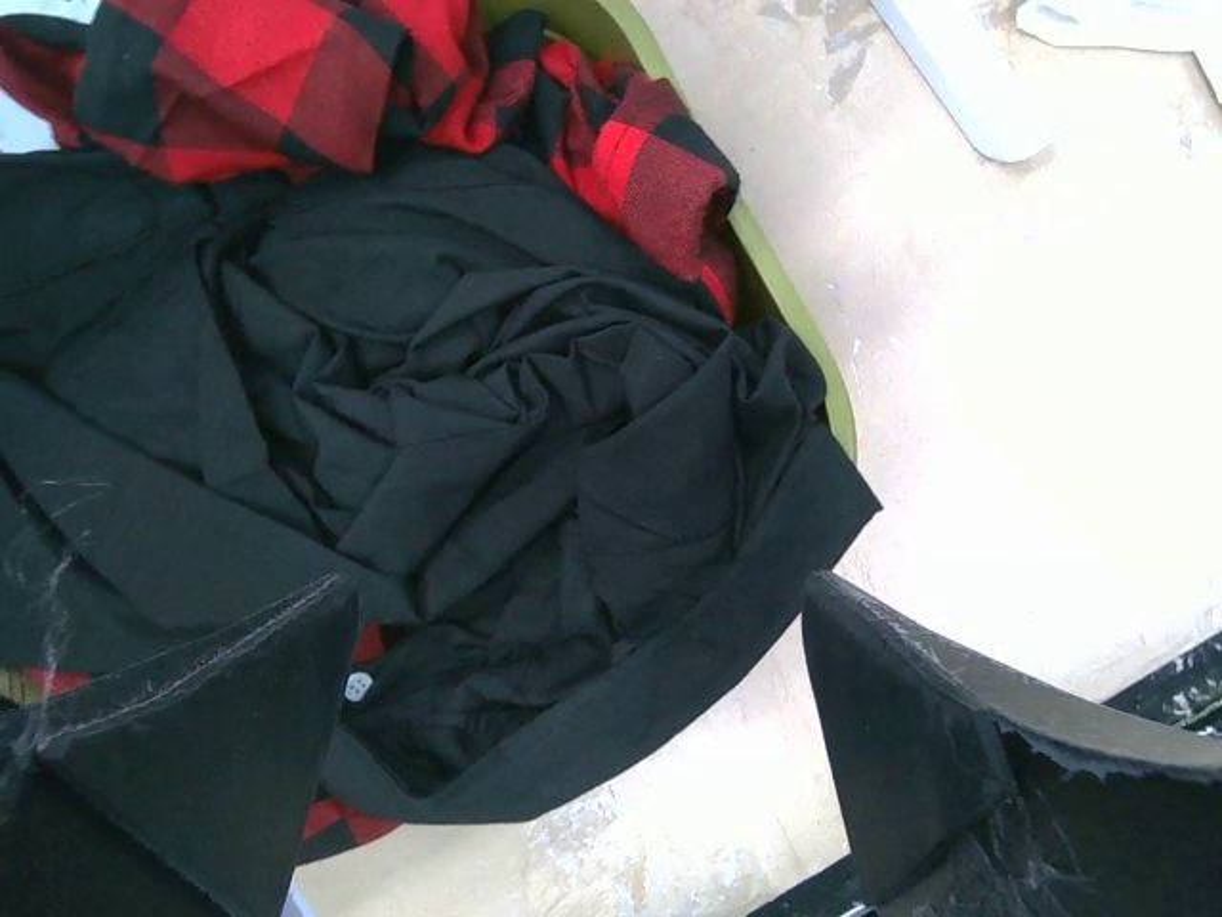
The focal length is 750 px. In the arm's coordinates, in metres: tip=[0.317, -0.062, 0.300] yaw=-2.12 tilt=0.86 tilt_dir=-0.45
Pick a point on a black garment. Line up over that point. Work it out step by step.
Black garment: pixel (417, 383)
Spot straight below the gripper: (630, 545)
Error right in the image: about -0.068 m
Error up in the image: about 0.054 m
Image right, in the arm's axes = (cos(yaw), sin(yaw)) = (cos(-2.12), sin(-2.12)) = (-0.522, -0.853)
Image up, in the arm's axes = (-sin(yaw), cos(yaw)) = (0.853, -0.522)
Move = error right * image right + error up * image up = -0.068 * (-0.522, -0.853) + 0.054 * (0.853, -0.522) = (0.082, 0.030) m
Target = tip + move = (0.317, -0.062) + (0.082, 0.030) = (0.399, -0.032) m
Length of the move = sqrt(0.082^2 + 0.030^2) = 0.087 m
Lined up to begin with (within 0.02 m)? 0.087 >= 0.02, so no
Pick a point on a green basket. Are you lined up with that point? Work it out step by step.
Green basket: pixel (608, 29)
Spot straight below the gripper: (630, 545)
Error right in the image: about -0.008 m
Error up in the image: about 0.185 m
Image right, in the arm's axes = (cos(yaw), sin(yaw)) = (cos(-2.12), sin(-2.12)) = (-0.522, -0.853)
Image up, in the arm's axes = (-sin(yaw), cos(yaw)) = (0.853, -0.522)
Move = error right * image right + error up * image up = -0.008 * (-0.522, -0.853) + 0.185 * (0.853, -0.522) = (0.162, -0.090) m
Target = tip + move = (0.317, -0.062) + (0.162, -0.090) = (0.479, -0.152) m
Length of the move = sqrt(0.162^2 + (-0.090)^2) = 0.185 m
Lined up (within 0.02 m)? 0.185 >= 0.02, so no
